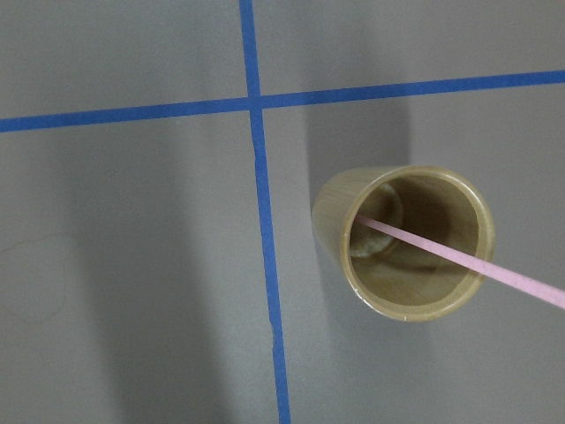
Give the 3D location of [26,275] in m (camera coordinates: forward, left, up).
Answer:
(0.329, 0.208, -0.052)

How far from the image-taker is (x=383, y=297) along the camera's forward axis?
0.224 metres

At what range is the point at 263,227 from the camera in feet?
1.089

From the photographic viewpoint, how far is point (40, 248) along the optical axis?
1.072ft

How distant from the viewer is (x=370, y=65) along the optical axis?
0.319 m

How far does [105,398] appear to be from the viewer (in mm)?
345

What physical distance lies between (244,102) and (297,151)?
56mm

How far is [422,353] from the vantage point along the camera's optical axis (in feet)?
1.155

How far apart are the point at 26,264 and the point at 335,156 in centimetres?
26.3

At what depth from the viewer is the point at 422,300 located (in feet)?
0.732

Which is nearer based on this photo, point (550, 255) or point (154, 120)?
point (154, 120)

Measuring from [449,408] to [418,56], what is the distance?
0.986ft

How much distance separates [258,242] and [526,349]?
0.829 ft

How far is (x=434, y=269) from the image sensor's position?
248mm

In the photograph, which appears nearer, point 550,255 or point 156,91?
point 156,91

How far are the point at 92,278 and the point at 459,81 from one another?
1.098ft

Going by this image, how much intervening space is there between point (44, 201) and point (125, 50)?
5.29 inches

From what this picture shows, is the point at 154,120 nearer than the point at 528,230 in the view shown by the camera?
Yes

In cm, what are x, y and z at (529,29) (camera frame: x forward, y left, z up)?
(32.1, -19.4, 14.3)

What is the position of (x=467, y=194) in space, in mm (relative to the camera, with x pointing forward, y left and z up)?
(208, -94, 8)

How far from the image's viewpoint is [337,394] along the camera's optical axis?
35.3 centimetres
